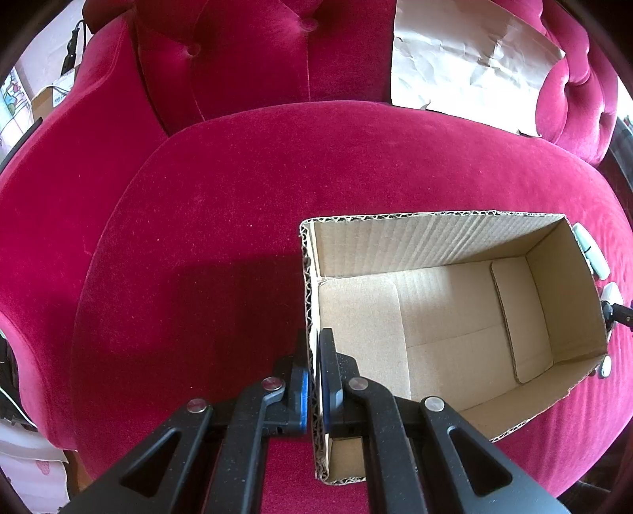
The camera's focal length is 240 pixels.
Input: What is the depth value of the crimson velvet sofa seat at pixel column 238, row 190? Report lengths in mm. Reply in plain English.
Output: Somewhere near 223 mm.
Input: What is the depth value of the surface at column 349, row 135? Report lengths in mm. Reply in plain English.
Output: Somewhere near 248 mm.
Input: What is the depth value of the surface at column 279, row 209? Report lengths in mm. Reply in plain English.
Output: Somewhere near 207 mm.
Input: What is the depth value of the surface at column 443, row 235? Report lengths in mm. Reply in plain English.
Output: Somewhere near 130 mm.
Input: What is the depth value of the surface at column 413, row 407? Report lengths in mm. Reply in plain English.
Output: Somewhere near 70 mm.
